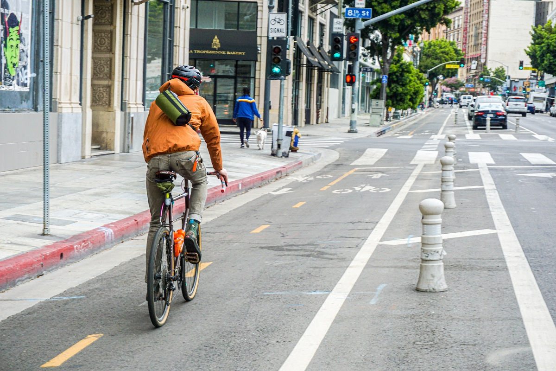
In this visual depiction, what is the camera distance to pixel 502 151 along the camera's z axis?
945 inches

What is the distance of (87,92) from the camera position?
16766 millimetres

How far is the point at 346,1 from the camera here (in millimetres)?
48094

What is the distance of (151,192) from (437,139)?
27.7m

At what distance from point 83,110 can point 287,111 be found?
817 inches

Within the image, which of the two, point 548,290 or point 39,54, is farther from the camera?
point 39,54

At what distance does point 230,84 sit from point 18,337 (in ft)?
101

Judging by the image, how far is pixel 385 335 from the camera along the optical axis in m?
5.11

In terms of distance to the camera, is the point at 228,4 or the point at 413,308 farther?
the point at 228,4

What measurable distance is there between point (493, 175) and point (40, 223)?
1088 cm

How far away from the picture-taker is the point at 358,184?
49.4ft

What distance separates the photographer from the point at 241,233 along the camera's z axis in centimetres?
947

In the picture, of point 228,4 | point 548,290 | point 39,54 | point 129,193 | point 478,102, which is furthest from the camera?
point 478,102

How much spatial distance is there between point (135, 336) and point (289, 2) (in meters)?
16.4

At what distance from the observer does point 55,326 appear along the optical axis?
17.7 ft

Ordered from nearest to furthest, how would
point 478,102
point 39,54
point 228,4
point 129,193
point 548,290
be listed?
point 548,290 → point 129,193 → point 39,54 → point 228,4 → point 478,102

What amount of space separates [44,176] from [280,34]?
12.3 meters

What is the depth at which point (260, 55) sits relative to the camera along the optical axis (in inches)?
1375

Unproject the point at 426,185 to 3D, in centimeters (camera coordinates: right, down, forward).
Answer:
(304, 0, 1476)

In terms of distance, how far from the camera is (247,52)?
113ft

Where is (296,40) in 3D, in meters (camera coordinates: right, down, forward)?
(0.95, -7.34, 36.41)

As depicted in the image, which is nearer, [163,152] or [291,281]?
[163,152]

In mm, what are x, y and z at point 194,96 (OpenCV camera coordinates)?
(-662, -705, 5684)
